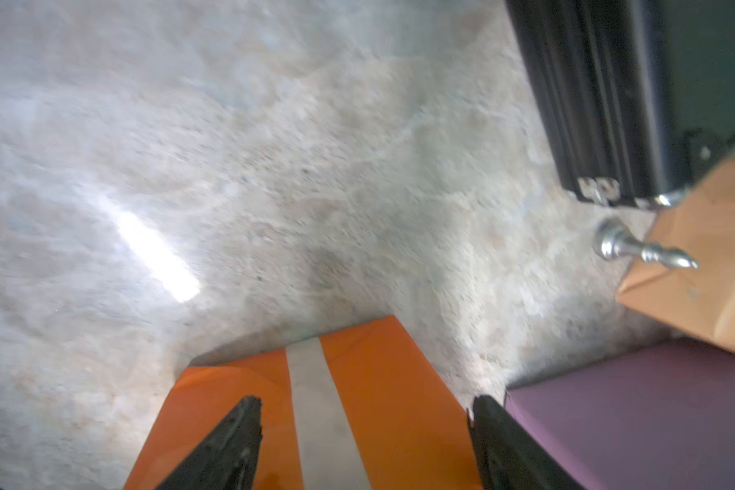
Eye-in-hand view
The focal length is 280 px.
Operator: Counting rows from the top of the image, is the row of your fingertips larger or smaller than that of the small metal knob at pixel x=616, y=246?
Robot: larger
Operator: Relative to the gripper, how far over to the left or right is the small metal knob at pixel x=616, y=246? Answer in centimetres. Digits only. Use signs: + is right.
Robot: 19.5
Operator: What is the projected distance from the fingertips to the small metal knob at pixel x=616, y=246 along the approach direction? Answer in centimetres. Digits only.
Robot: 13.0
